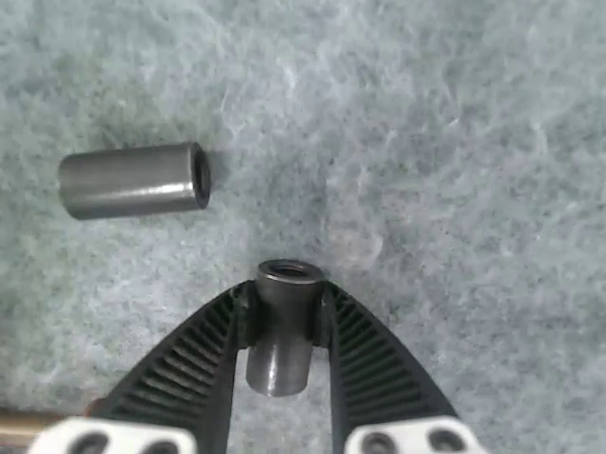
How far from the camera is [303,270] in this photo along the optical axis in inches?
4.70

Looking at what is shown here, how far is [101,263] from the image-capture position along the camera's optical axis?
0.413 feet

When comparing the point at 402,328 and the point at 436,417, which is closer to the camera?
the point at 436,417

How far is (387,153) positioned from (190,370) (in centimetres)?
7.3

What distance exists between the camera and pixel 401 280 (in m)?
0.125

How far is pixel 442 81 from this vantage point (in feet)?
0.370

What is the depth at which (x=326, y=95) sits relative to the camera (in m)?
0.114

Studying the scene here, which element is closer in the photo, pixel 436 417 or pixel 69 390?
pixel 436 417

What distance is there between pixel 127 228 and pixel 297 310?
0.054 m

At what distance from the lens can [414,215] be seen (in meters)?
0.120

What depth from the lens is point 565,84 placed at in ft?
0.370

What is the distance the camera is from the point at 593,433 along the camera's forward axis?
135 millimetres

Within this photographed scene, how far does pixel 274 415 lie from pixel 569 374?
9.2 cm

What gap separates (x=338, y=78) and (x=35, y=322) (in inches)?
4.51

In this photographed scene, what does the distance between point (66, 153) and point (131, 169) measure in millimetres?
28

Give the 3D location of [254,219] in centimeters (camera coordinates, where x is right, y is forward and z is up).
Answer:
(-1.3, 12.2, 0.1)

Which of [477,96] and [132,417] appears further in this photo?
[477,96]

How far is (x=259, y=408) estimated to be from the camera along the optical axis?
0.444ft

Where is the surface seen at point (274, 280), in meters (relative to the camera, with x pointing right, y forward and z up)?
(-0.006, 0.109, -0.015)

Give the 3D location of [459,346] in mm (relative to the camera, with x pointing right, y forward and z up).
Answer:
(48, 129, -37)

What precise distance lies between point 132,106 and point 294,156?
4.6 cm
